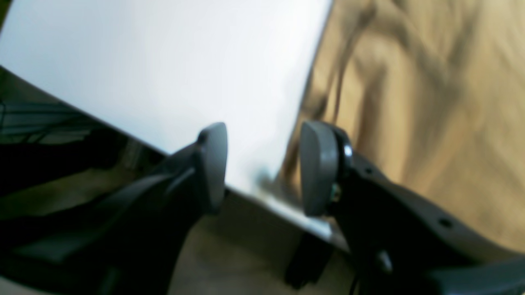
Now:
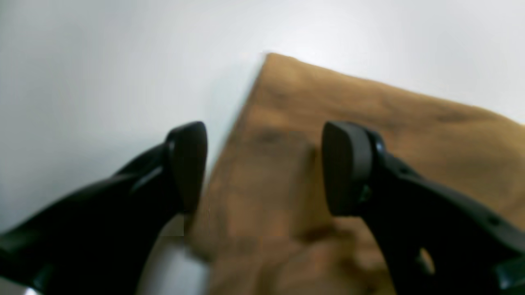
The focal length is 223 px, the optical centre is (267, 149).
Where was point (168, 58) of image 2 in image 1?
out of view
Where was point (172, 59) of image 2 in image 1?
out of view
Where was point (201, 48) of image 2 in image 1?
out of view
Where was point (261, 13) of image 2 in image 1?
out of view
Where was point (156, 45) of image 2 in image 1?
out of view
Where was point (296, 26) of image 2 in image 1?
out of view
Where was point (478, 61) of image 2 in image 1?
out of view
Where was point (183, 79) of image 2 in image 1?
out of view
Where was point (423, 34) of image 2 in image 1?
out of view
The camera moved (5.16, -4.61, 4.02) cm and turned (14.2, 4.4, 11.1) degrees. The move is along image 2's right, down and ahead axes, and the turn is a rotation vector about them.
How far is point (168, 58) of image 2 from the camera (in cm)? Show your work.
Same point in image 1: out of view, so can't triangulate
Depth ≈ 14.8 cm
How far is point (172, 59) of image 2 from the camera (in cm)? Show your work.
Same point in image 1: out of view, so can't triangulate
Depth ≈ 14.8 cm
